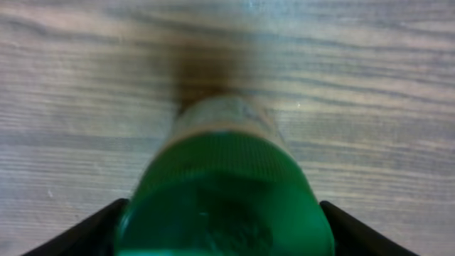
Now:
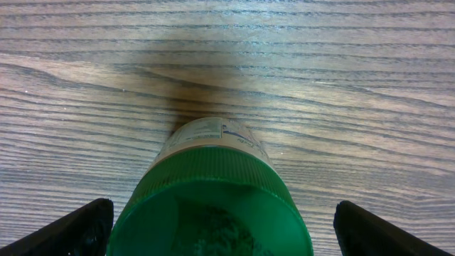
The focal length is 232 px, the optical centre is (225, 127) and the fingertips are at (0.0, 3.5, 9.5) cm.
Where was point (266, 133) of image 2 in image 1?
[281, 82]
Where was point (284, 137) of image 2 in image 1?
[301, 86]
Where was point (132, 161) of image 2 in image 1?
[136, 119]
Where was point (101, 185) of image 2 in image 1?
[106, 146]
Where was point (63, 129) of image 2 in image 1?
[61, 86]
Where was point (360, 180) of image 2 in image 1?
[387, 134]
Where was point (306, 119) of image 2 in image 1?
[327, 64]
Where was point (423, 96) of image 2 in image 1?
out of view
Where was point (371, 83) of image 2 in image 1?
[407, 17]
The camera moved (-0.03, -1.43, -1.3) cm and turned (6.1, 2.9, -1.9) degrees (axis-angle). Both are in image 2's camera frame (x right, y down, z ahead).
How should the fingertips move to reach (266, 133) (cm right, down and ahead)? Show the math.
In image 1: (281, 82)
Lens distortion: small
With the camera's turn undone = (281, 82) rotated by (-6.1, -2.9, 1.9) degrees = (269, 109)
Parallax in y = 109 - 133 = -24 px
Pixels from centre = 109 - 127 = -18 px
Depth = (focal length * move down - pixels from centre * move ahead) / parallax = (232 * (-1.43) - (-18) * (-1.3)) / (-24) = (-331.76 - 23.4) / (-24) = -355.16 / (-24) = 14.8 cm
Right of the camera = (x - centre x) * depth / focal length = (266 - 225) * 14.8 / 232 = 2.6 cm
Down from the camera = (y - centre y) * depth / focal length = (133 - 127) * 14.8 / 232 = 0.4 cm
From the fingertips = (right, down, depth) - fingertips = (2.6, 0.4, 14.8) - (0.0, 3.5, 9.5) = (2.6, -3.1, 5.3) cm
Would the fingertips close on that exact spot? no
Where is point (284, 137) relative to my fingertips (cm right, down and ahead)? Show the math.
In image 1: (301, 86)
Lens distortion: small
With the camera's turn undone = (301, 86) rotated by (-6.1, -2.9, 1.9) degrees = (288, 114)
Parallax in y = 114 - 137 = -23 px
Pixels from centre = 114 - 127 = -13 px
Depth = (focal length * move down - pixels from centre * move ahead) / parallax = (232 * (-1.43) - (-13) * (-1.3)) / (-23) = (-331.76 - 16.9) / (-23) = -348.66 / (-23) = 15.2 cm
Right of the camera = (x - centre x) * depth / focal length = (284 - 225) * 15.2 / 232 = 3.9 cm
Down from the camera = (y - centre y) * depth / focal length = (137 - 127) * 15.2 / 232 = 0.7 cm
From the fingertips = (right, down, depth) - fingertips = (3.9, 0.7, 15.2) - (0.0, 3.5, 9.5) = (3.9, -2.8, 5.7) cm
Would the fingertips close on that exact spot? no
